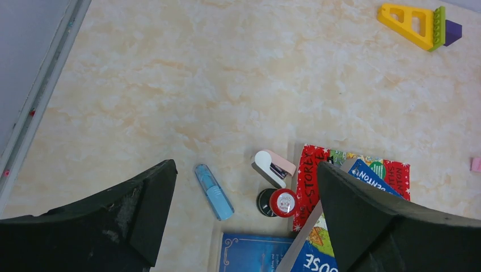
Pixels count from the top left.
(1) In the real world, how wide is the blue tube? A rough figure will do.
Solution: 25 mm
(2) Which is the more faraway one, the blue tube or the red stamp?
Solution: the blue tube
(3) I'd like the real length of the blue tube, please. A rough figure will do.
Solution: 86 mm
